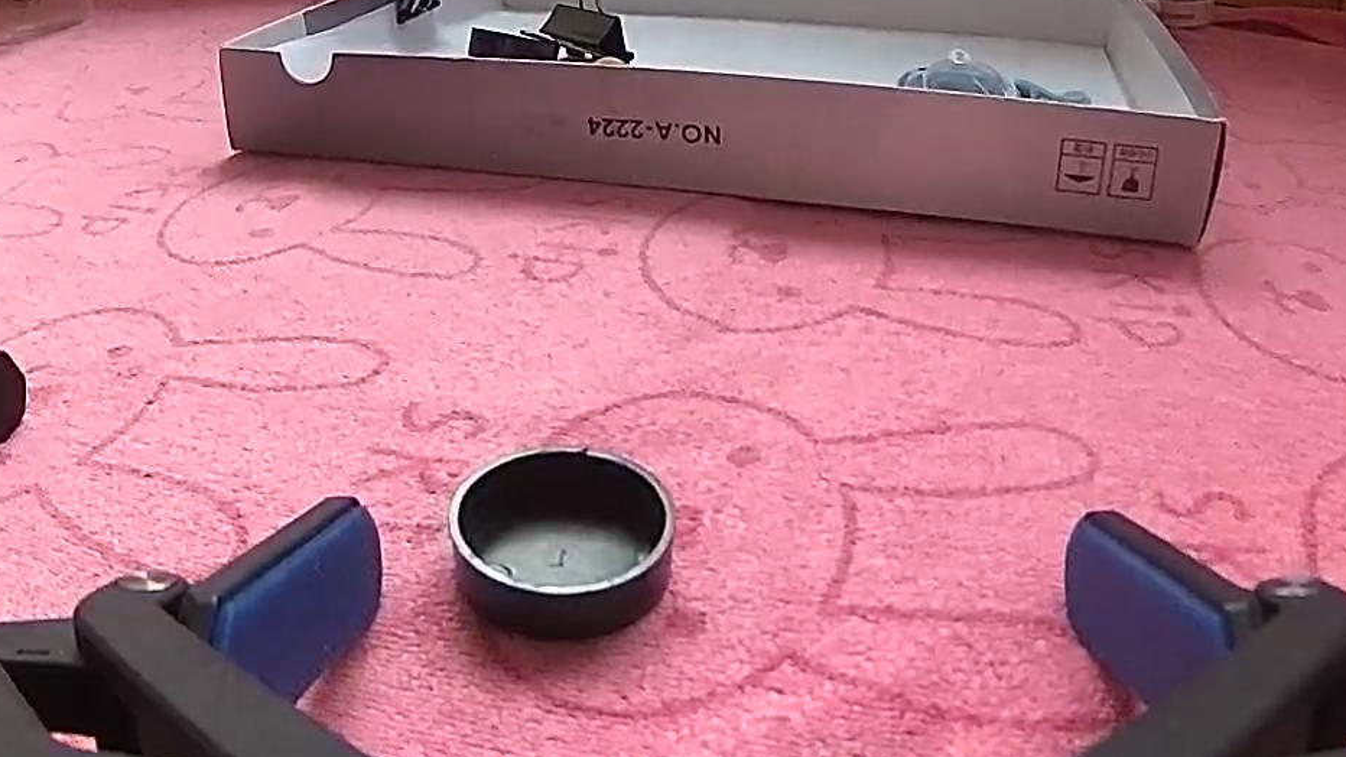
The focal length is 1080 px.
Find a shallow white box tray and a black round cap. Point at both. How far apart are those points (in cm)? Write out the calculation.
Shallow white box tray: at (810, 88), depth ≈ 27.5 cm
Black round cap: at (562, 539), depth ≈ 16.1 cm
Offset across the image ≈ 9.9 cm
Depth offset = 27.5 - 16.1 = 11.4 cm
Total distance = √(offset across the image² + depth offset²) = √(9.9² + 11.4²) = 15.1 cm
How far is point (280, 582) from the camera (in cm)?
10.4
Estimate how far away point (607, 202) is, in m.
0.289
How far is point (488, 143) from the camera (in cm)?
30.3
